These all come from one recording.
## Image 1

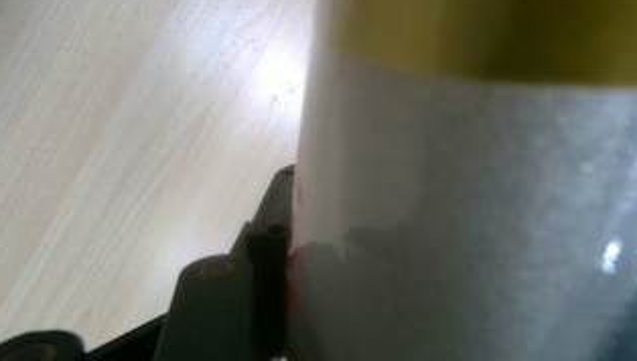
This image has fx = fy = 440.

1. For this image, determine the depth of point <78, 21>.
Approximately 6.6 inches.
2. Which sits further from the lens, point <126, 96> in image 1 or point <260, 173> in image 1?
Point <260, 173> in image 1 is the more distant one.
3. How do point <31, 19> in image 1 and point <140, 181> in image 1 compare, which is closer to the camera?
That would be point <31, 19> in image 1.
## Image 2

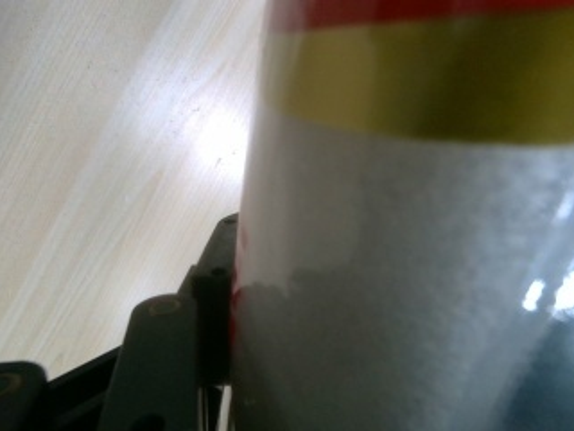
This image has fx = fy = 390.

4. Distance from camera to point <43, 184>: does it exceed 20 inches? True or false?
false
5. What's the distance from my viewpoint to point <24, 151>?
I'd estimate 6.7 inches.
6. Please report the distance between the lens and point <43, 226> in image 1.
Looks like 7.7 inches.
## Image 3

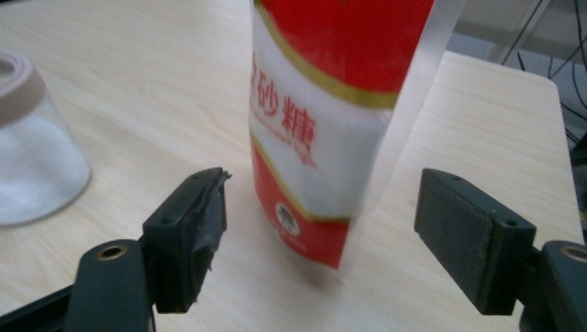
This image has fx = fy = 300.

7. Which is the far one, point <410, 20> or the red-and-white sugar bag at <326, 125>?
That would be the red-and-white sugar bag at <326, 125>.
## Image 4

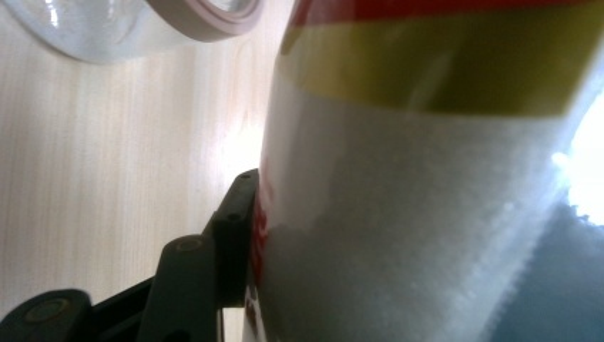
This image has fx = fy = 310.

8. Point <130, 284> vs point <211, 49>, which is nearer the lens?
Point <130, 284>, I think.
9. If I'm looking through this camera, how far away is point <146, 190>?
It's 7.9 inches away.
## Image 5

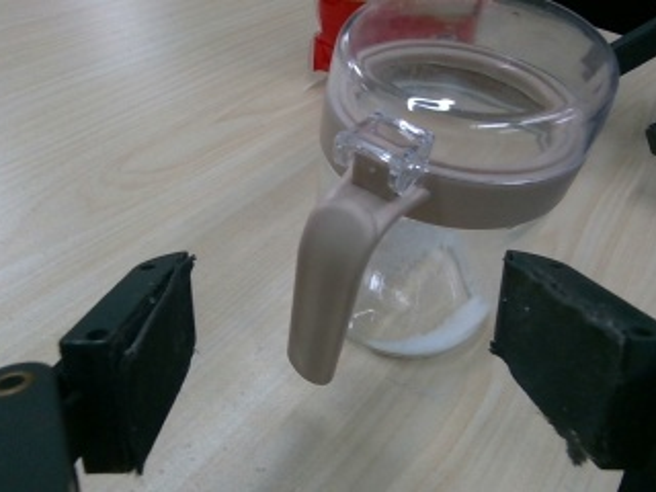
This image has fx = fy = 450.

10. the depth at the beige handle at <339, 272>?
That's 4.3 inches.
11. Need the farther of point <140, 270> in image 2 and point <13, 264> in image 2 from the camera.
I think point <140, 270> in image 2.
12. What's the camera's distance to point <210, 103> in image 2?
It's roughly 9.0 inches from the lens.
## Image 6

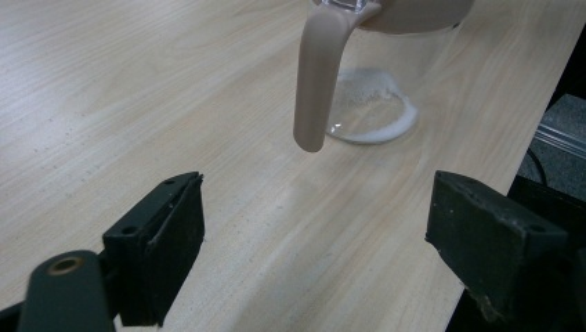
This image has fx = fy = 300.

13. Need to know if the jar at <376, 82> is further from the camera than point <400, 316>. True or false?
true
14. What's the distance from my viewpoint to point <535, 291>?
Roughly 2.4 inches.
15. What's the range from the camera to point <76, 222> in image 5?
That's 8.3 inches.
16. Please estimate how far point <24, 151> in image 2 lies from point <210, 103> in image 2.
Approximately 3.9 inches.
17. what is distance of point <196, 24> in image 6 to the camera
It's roughly 10.7 inches from the lens.
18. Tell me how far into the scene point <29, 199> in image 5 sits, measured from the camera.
Close to 8.6 inches.
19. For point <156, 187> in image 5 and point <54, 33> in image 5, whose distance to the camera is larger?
That would be point <54, 33> in image 5.
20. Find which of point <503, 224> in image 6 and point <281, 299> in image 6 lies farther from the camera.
The more distant is point <281, 299> in image 6.
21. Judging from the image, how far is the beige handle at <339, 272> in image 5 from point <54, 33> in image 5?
Looks like 14.3 inches.
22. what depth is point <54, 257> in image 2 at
7.8 inches, roughly.
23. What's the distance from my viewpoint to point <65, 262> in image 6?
The depth is 2.5 inches.
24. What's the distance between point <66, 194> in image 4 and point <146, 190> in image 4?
About 1.9 inches, straight-line.
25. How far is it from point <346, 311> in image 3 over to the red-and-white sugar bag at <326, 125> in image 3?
That's roughly 4.7 inches.
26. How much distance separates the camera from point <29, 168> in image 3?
It's roughly 8.0 inches from the lens.
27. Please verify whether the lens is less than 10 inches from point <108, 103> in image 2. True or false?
true
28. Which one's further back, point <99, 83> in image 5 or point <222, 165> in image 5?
Point <99, 83> in image 5 is more distant.
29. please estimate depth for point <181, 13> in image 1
7.4 inches.
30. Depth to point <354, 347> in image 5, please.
Close to 7.1 inches.
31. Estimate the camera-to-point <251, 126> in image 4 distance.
That's 12.4 inches.
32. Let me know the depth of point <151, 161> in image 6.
I'd say 7.1 inches.
